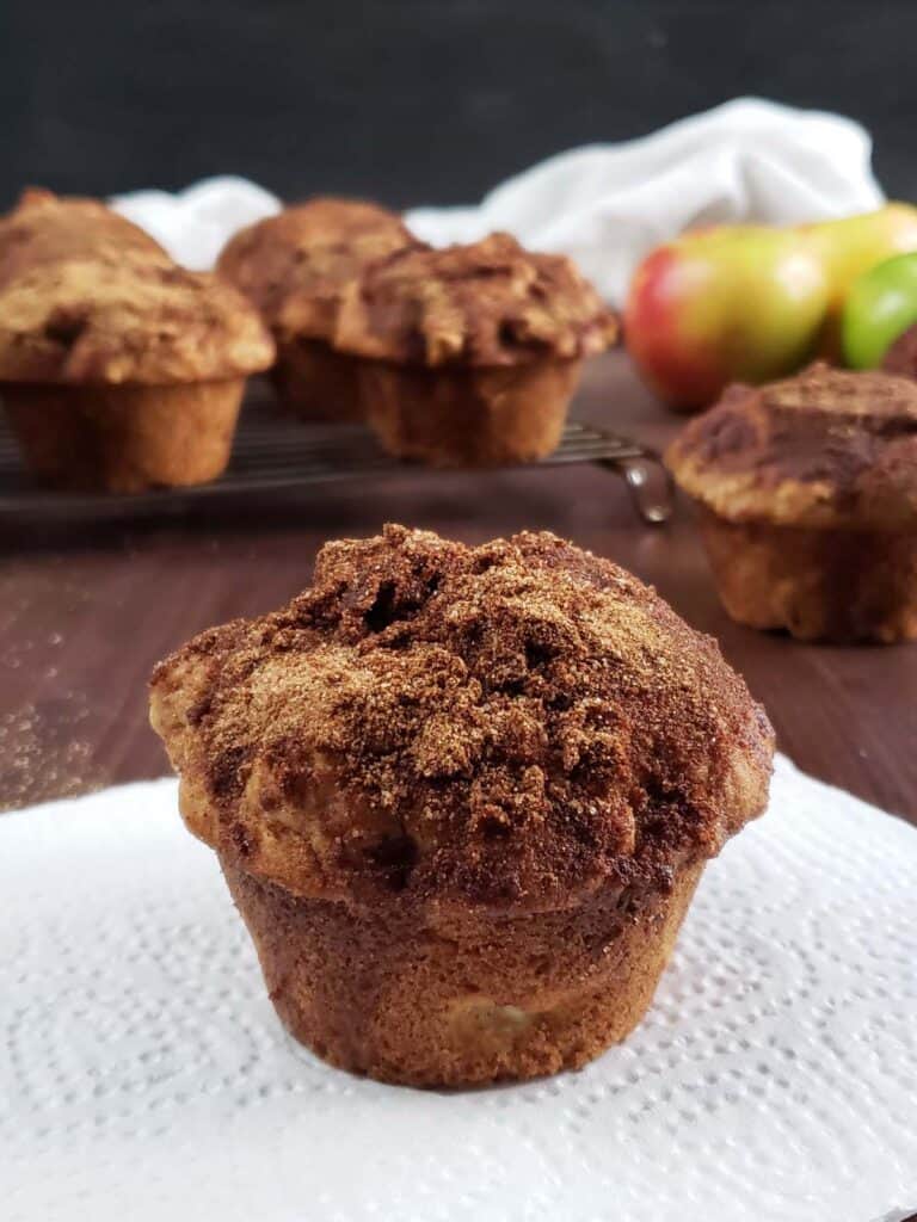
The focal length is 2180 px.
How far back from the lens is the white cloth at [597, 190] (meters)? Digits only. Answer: 0.821
